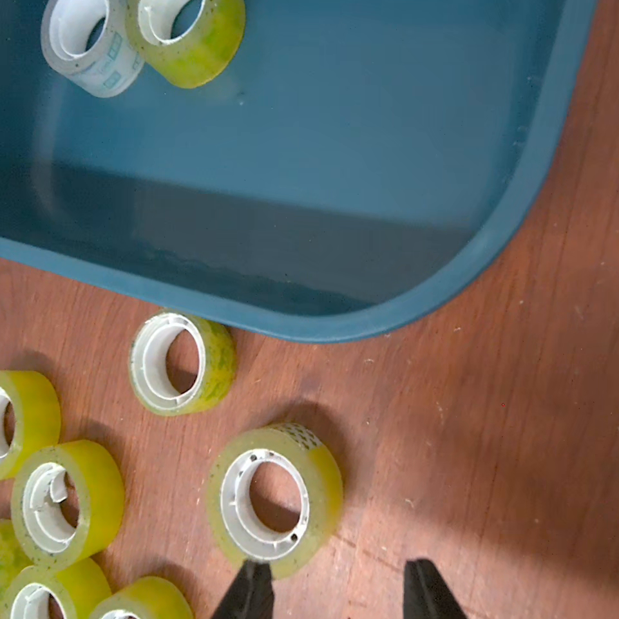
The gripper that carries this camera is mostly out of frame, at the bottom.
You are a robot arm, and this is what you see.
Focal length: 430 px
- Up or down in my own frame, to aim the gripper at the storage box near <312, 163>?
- In the gripper frame, the vertical direction toward the storage box near <312, 163> is up.
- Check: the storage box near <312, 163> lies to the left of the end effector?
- Yes.
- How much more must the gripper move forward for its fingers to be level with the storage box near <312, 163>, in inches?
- Measured along the approach axis, the fingertips are short of the storage box near <312, 163> by 4.5 in.
